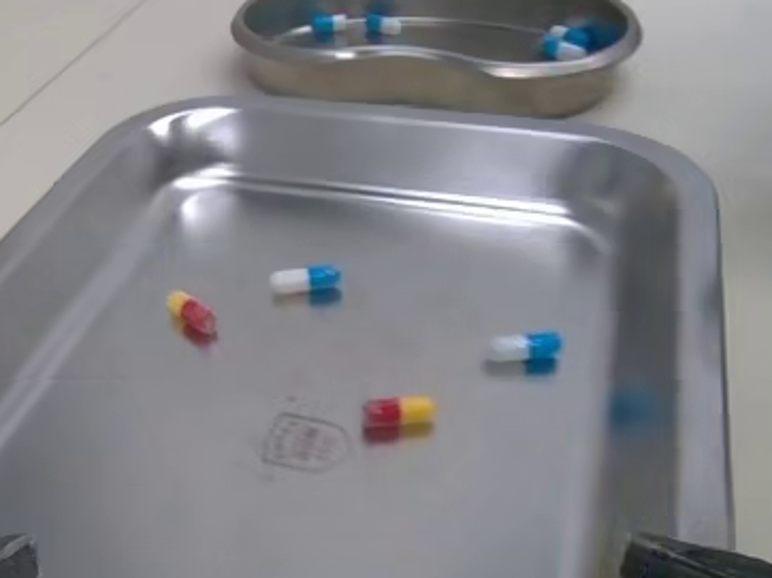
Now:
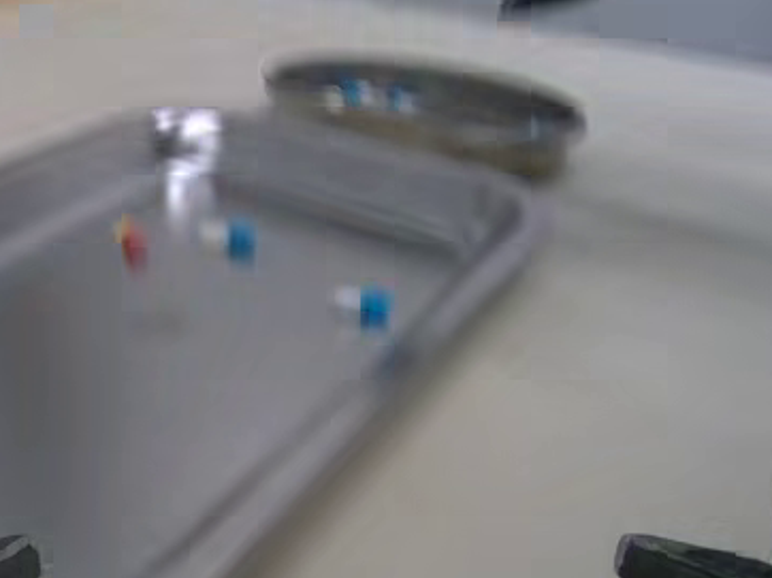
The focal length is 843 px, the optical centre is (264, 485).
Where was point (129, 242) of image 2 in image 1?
[188, 314]
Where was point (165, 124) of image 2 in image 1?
[167, 136]
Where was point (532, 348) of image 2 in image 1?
[749, 361]
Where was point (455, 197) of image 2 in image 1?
[563, 166]
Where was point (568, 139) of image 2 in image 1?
[623, 49]
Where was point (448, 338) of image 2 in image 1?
[718, 405]
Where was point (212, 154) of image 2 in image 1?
[232, 160]
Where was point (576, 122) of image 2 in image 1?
[628, 24]
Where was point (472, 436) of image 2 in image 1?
[767, 520]
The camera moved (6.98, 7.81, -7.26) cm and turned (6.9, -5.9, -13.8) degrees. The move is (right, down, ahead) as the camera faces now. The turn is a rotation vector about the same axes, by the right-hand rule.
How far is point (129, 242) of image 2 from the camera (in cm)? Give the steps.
Match in image 1: (188, 314)
Lens distortion: small
With the camera's turn undone = (188, 314) rotated by (-6.9, 5.9, 13.8) degrees = (305, 414)
Parallax in x = 305 - 129 = 176 px
Pixels from centre = 305 - 264 = 41 px
Depth = (focal length × move right - pixels from centre × move ahead) / parallax = (843 × 6.98 - 41 × (-7.26)) / 176 = (5884.14 - (-297.66)) / 176 = 6181.8 / 176 = 35.1 cm
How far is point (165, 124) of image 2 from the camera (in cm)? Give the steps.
Match in image 1: (167, 136)
Lens distortion: small
With the camera's turn undone = (167, 136) rotated by (-6.9, 5.9, 13.8) degrees = (326, 247)
Parallax in x = 326 - 165 = 161 px
Pixels from centre = 326 - 264 = 62 px
Depth = (focal length × move right - pixels from centre × move ahead) / parallax = (843 × 6.98 - 62 × (-7.26)) / 161 = (5884.14 - (-450.12)) / 161 = 6334.26 / 161 = 39.3 cm
